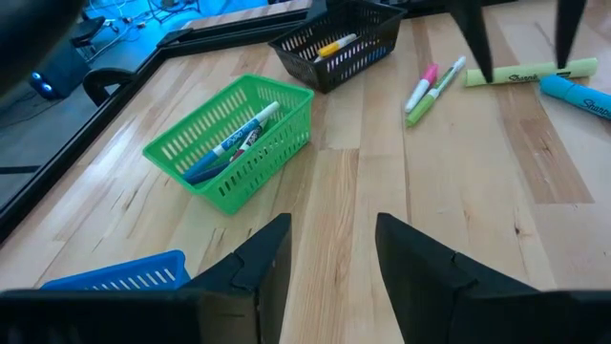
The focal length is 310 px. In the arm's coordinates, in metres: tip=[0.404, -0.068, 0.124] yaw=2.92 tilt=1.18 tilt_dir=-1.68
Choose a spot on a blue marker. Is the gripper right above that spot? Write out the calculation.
Blue marker: pixel (584, 96)
Where the gripper would land: below the image
Offset right in the image ≈ 0.219 m
Offset up in the image ≈ 0.184 m
Image right, in the arm's axes = (cos(yaw), sin(yaw)) = (cos(2.92), sin(2.92)) = (-0.976, 0.220)
Image up, in the arm's axes = (-sin(yaw), cos(yaw)) = (-0.220, -0.976)
Move = offset right × image right + offset up × image up = 0.219 × (-0.976, 0.220) + 0.184 × (-0.220, -0.976) = (-0.254, -0.131) m
New position = tip + move = (0.404, -0.068) + (-0.254, -0.131) = (0.150, -0.199) m
Distance to move = √((-0.254)² + (-0.131)²) = 0.286 m
Lined up (within 0.02 m)? 0.286 ≥ 0.02, so no
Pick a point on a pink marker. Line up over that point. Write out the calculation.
Pink marker: pixel (430, 76)
Where the gripper would land: below the image
Offset right in the image ≈ 0.107 m
Offset up in the image ≈ 0.269 m
Image right, in the arm's axes = (cos(yaw), sin(yaw)) = (cos(2.92), sin(2.92)) = (-0.976, 0.220)
Image up, in the arm's axes = (-sin(yaw), cos(yaw)) = (-0.220, -0.976)
Move = offset right × image right + offset up × image up = 0.107 × (-0.976, 0.220) + 0.269 × (-0.220, -0.976) = (-0.164, -0.239) m
New position = tip + move = (0.404, -0.068) + (-0.164, -0.239) = (0.240, -0.307) m
Distance to move = √((-0.164)² + (-0.239)²) = 0.290 m
Lined up to begin with (within 0.02 m)? 0.290 ≥ 0.02, so no
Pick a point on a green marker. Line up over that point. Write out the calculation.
Green marker: pixel (425, 104)
Where the gripper would land: below the image
Offset right in the image ≈ 0.089 m
Offset up in the image ≈ 0.223 m
Image right, in the arm's axes = (cos(yaw), sin(yaw)) = (cos(2.92), sin(2.92)) = (-0.976, 0.220)
Image up, in the arm's axes = (-sin(yaw), cos(yaw)) = (-0.220, -0.976)
Move = offset right × image right + offset up × image up = 0.089 × (-0.976, 0.220) + 0.223 × (-0.220, -0.976) = (-0.136, -0.198) m
New position = tip + move = (0.404, -0.068) + (-0.136, -0.198) = (0.268, -0.266) m
Distance to move = √((-0.136)² + (-0.198)²) = 0.240 m
Lined up to begin with (within 0.02 m)? 0.240 ≥ 0.02, so no
